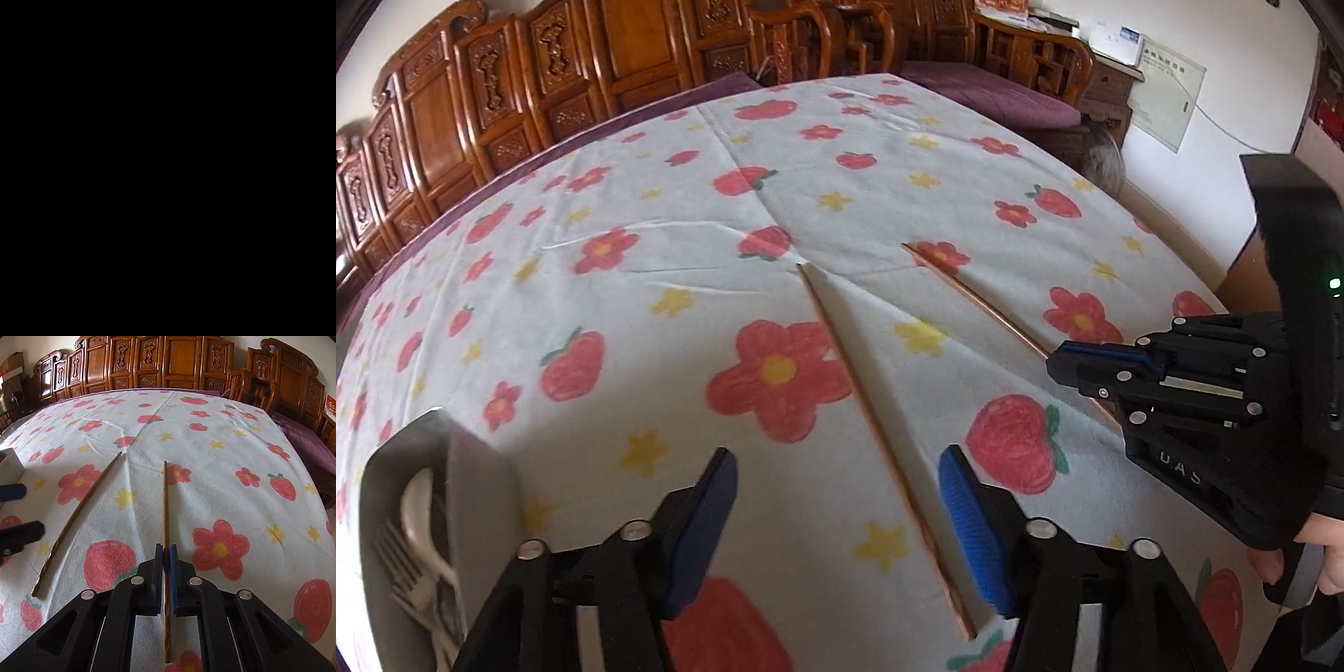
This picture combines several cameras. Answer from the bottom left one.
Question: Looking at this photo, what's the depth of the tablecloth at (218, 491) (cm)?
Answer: Roughly 17.2 cm.

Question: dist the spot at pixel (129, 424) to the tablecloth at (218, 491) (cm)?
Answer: Roughly 21.5 cm.

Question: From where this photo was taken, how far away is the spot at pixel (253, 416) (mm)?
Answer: I'd estimate 352 mm.

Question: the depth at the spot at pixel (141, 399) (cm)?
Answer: 38.7 cm from the camera.

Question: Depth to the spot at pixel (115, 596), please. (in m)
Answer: 0.063 m or so.

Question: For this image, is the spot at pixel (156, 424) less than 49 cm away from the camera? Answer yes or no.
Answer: Yes.

